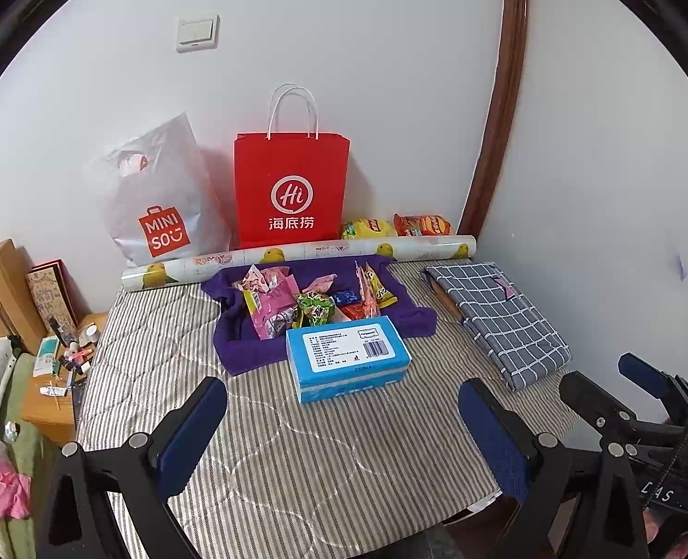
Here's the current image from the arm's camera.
What's the depth of the surface at column 516, row 378 in this frame? A rough figure will do. Don't use digits.
Answer: fifteen inches
What's the depth of the surface at column 311, row 342 in this frame? A rough figure will do. Don't use digits.
Answer: fourteen inches
Quick one: the surface at column 415, row 120 nearer the lens than the surface at column 122, row 246? Write 1 for yes and 0 for no.
Answer: 0
How far from the camera would you say the surface at column 475, row 215 is? A rough figure will do. Don't use digits.
Answer: thirty-three inches
2.4 inches — is the surface at column 196, row 426 closer than that to the camera? Write 1 for yes and 0 for no.
Answer: 0
